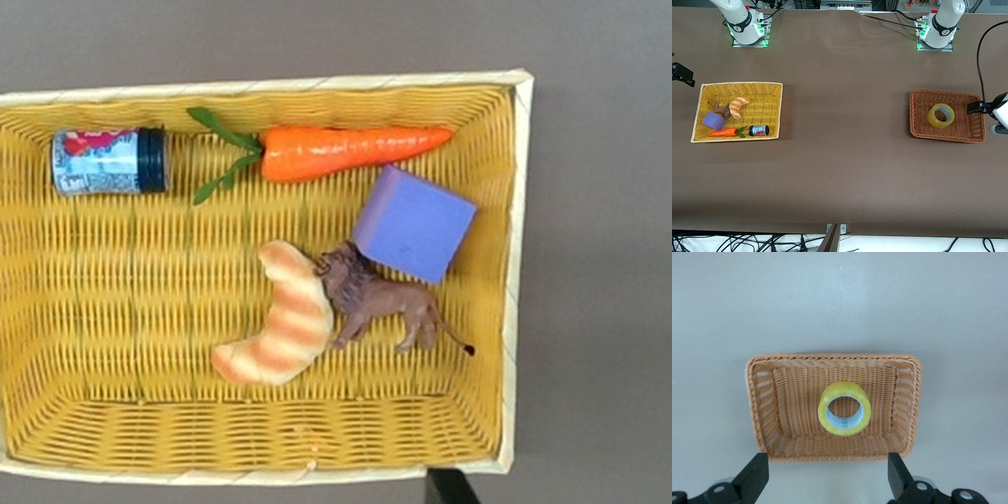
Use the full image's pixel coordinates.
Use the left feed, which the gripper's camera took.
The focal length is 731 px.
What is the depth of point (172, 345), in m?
0.59
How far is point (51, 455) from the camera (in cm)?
56.2
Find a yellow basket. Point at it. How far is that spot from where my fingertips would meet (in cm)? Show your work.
Where the fingertips would meet: pixel (217, 483), depth ≈ 16.4 cm
Yellow basket: pixel (243, 89), depth ≈ 48.8 cm
Forward = object depth − fingertip depth = 48.8 − 16.4 = 32.4 cm
Right of the fingertips ≈ -0.4 cm
Down from the fingertips ≈ -14.5 cm
Distance = √(forward² + right² + down²) = √(32.4² + (-0.4)² + (-14.5)²) = 35.5 cm
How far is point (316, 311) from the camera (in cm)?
55.1
